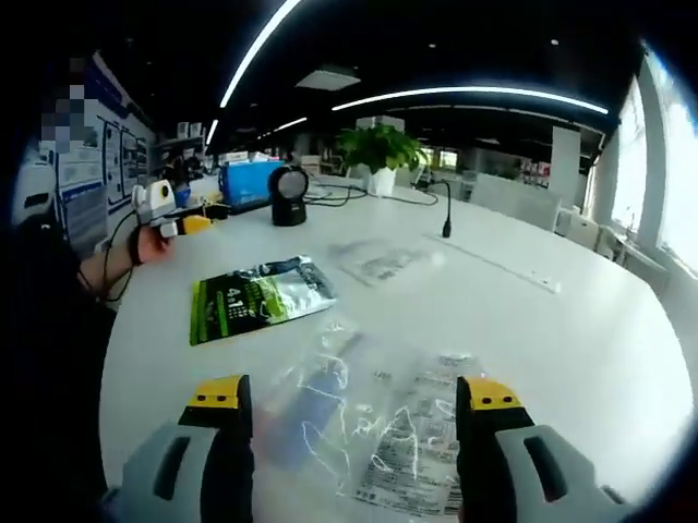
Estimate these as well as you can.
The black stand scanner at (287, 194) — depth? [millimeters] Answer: 460 mm
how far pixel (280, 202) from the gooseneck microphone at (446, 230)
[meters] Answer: 0.358 m
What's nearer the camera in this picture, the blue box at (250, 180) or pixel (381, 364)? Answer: pixel (381, 364)
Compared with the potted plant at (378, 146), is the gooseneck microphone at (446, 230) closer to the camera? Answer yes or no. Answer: yes
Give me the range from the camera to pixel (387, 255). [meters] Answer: 0.354 m
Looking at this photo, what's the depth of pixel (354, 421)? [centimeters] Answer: 12.6 cm
